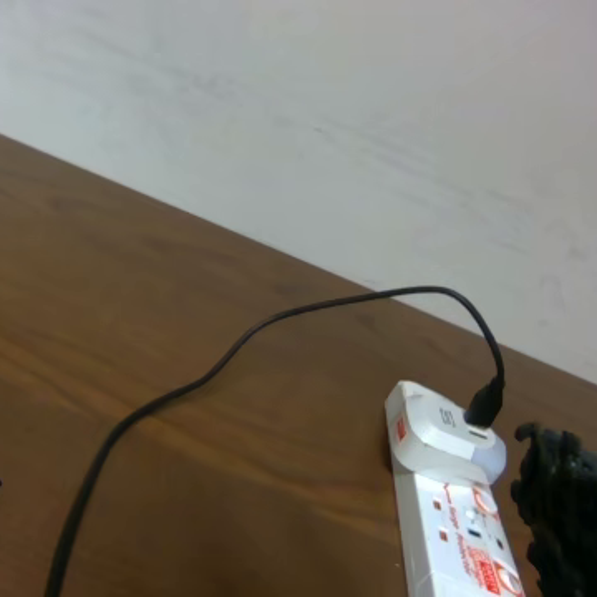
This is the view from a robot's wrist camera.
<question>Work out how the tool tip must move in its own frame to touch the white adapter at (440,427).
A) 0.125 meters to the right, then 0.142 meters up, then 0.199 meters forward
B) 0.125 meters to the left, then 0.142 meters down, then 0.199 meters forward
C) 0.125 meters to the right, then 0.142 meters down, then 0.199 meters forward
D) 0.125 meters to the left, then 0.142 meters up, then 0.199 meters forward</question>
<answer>C) 0.125 meters to the right, then 0.142 meters down, then 0.199 meters forward</answer>
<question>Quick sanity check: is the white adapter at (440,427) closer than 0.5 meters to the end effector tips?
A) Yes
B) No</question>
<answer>A) Yes</answer>
